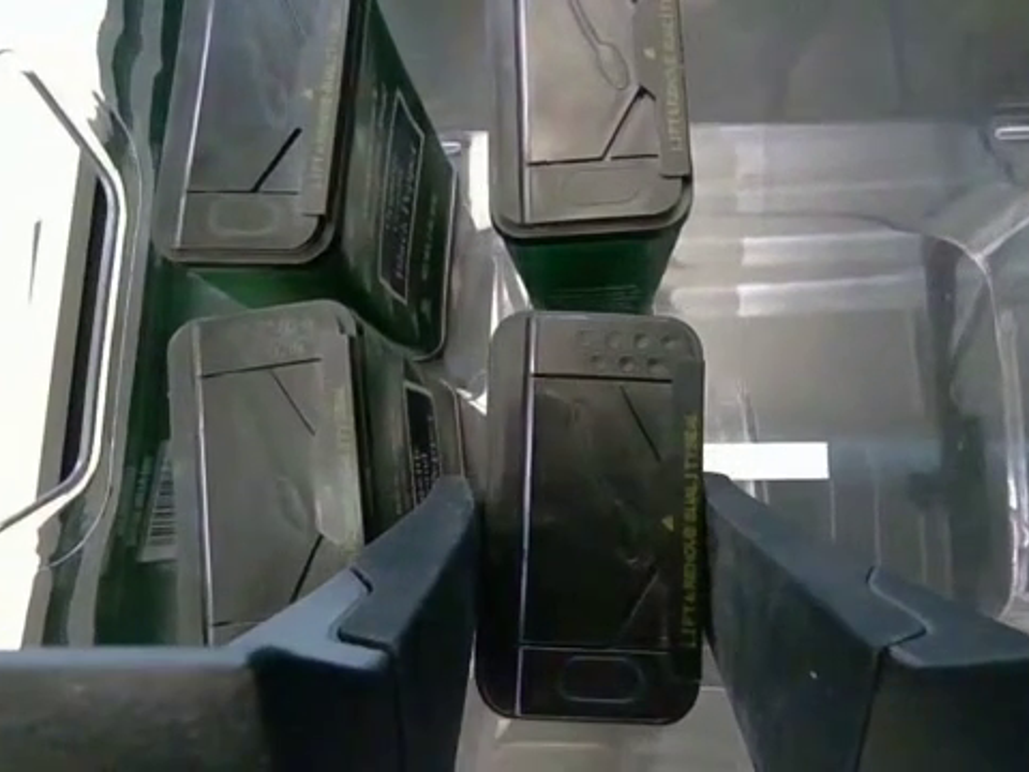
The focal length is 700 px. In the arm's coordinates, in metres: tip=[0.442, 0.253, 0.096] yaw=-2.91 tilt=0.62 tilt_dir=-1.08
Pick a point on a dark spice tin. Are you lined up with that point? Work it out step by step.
Dark spice tin: pixel (592, 526)
Where the gripper would land if lowered vertically: (582, 514)
Gap right in the image ≈ 0.003 m
Gap up in the image ≈ -0.003 m
Image right, in the arm's axes = (cos(yaw), sin(yaw)) = (cos(-2.91), sin(-2.91)) = (-0.973, -0.230)
Image up, in the arm's axes = (-sin(yaw), cos(yaw)) = (0.230, -0.973)
Move = gap right · image right + gap up · image up = 0.003 · (-0.973, -0.230) + (-0.003) · (0.230, -0.973) = (-0.004, 0.002) m
Target = tip + move = (0.442, 0.253) + (-0.004, 0.002) = (0.438, 0.255) m
Distance to move = √((-0.004)² + 0.002²) = 0.004 m
Lined up (within 0.02 m)? 0.004 < 0.02, so yes
